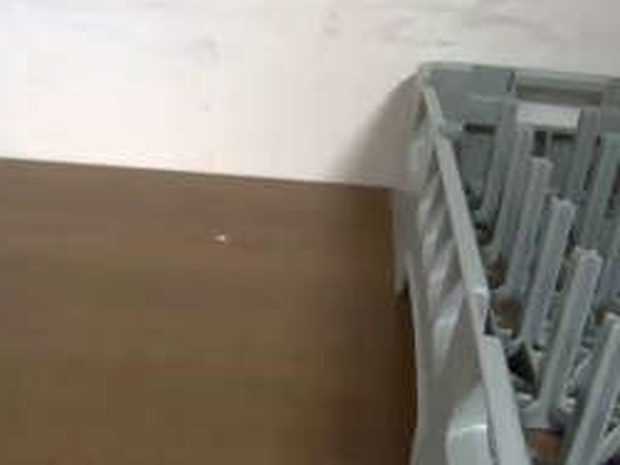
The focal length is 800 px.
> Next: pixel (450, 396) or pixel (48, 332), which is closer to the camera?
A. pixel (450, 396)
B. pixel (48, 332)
A
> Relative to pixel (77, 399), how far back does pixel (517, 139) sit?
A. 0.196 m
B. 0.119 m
A
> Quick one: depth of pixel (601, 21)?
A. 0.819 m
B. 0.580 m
B
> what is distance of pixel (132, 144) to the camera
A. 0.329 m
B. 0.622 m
B
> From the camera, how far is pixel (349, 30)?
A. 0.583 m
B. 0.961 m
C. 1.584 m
A
